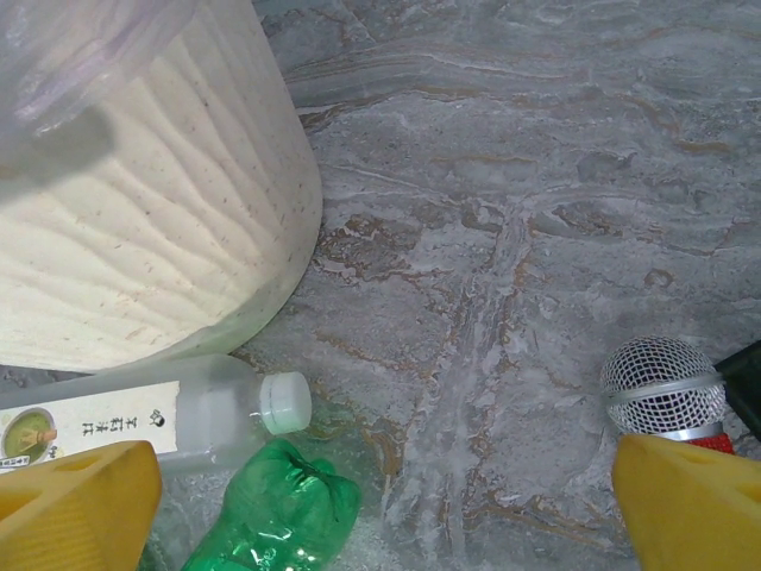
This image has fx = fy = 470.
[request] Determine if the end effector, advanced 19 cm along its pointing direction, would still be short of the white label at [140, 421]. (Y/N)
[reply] N.
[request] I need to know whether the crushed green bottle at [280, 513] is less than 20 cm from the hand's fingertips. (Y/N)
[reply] Y.
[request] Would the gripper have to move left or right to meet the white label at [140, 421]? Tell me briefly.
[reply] From what I can see, left.
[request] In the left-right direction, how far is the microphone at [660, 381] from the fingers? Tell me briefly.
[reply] About 11.7 cm to the right, I think.
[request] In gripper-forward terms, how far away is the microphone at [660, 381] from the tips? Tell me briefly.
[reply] Around 8.9 cm to go.
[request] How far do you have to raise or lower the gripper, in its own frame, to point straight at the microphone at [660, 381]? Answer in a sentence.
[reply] The gripper's vertical error to the microphone at [660, 381], expressed in its own frame, is 4.8 cm down.
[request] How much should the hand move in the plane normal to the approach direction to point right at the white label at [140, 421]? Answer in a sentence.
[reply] It's 11.7 cm to the left and 8.2 cm down in the gripper's frame.
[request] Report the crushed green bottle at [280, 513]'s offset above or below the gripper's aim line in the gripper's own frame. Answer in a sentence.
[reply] It's 10.3 cm down in the gripper's frame.
